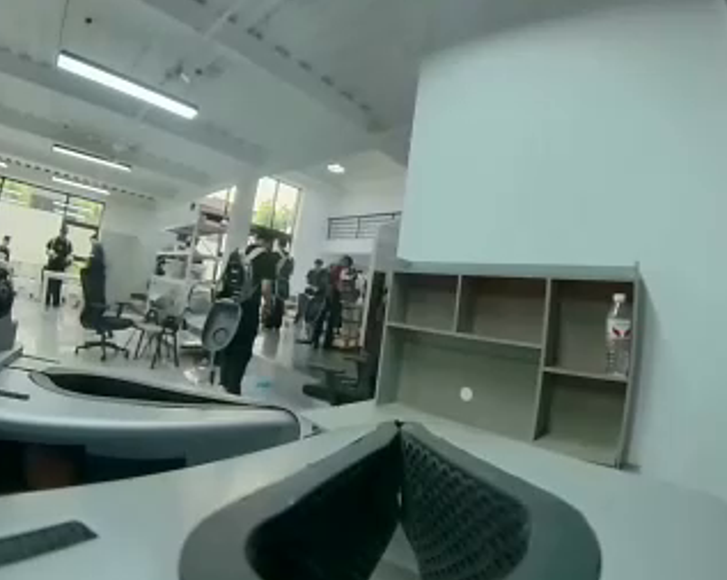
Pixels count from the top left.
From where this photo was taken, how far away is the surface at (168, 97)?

~2.32 metres

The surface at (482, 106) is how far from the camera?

~1.25 metres

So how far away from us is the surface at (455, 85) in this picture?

~1.36 metres

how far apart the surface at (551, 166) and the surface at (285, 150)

~3.42 metres

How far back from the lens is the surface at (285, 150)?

~3.83 metres

